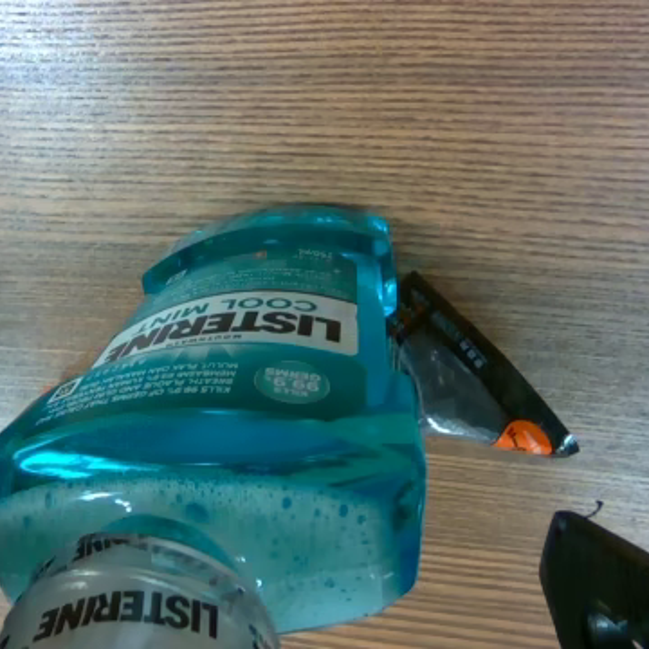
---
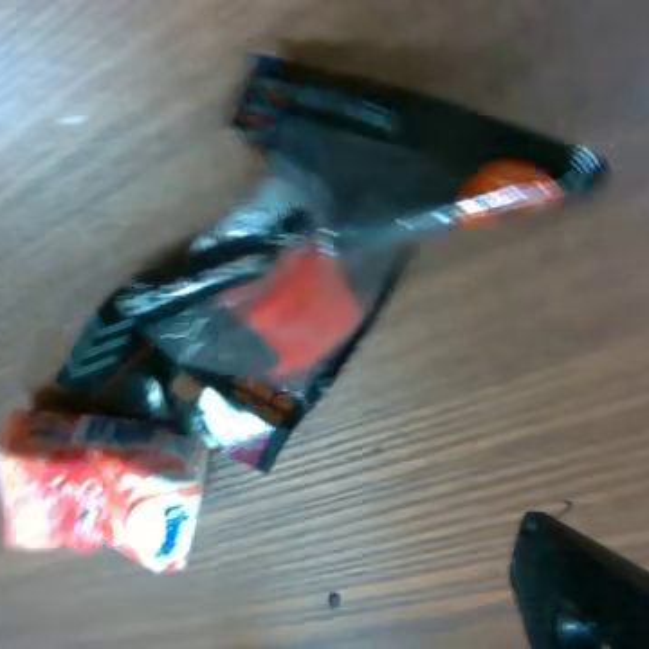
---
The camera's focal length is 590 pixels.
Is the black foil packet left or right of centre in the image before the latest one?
right
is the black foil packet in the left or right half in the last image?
left
